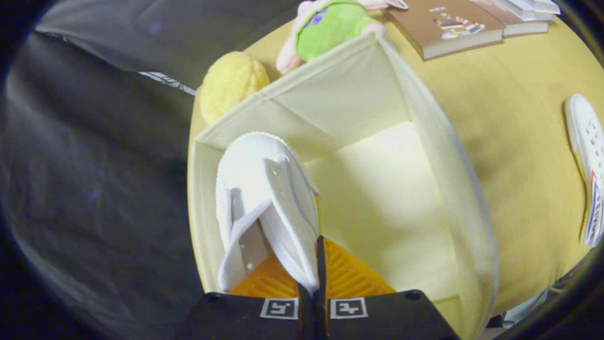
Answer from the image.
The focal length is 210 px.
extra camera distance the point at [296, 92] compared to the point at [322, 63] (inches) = 1.2
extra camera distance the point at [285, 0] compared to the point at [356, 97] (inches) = 9.9
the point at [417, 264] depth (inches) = 8.1
